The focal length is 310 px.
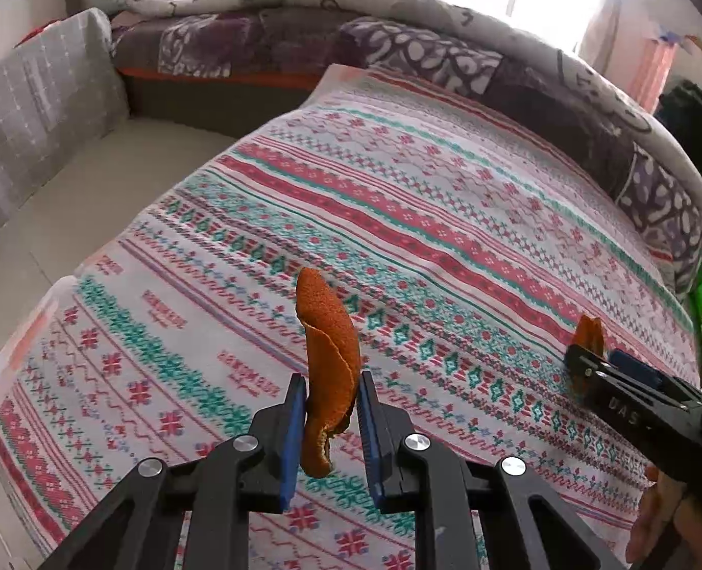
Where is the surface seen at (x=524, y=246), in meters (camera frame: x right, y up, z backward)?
(0.153, 0.036, -0.247)

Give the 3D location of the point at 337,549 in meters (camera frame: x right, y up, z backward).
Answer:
(-0.004, -0.131, -0.116)

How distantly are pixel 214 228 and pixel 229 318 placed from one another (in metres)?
0.08

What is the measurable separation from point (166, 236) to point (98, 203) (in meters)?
0.69

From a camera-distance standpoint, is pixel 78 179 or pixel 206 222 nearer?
pixel 206 222

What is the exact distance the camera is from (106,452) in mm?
120

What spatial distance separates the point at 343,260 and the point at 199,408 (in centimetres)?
13.0

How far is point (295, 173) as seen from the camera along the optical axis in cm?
26.1

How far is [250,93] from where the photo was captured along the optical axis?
593 mm

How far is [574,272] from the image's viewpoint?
0.24m

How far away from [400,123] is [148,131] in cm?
92.6

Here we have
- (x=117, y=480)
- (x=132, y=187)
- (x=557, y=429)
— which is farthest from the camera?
(x=132, y=187)

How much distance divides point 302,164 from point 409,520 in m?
0.28

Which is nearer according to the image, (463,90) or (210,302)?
(210,302)

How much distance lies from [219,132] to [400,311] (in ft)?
2.73

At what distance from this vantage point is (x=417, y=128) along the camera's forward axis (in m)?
0.32

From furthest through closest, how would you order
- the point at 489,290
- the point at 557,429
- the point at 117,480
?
the point at 489,290 → the point at 557,429 → the point at 117,480

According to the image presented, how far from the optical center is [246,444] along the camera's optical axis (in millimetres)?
70

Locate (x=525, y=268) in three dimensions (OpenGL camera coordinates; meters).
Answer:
(0.144, 0.015, -0.232)

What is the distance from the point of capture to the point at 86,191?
63.3 cm

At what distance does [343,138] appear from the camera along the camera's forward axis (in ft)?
0.96

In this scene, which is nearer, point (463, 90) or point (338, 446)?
point (338, 446)

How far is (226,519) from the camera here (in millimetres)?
44
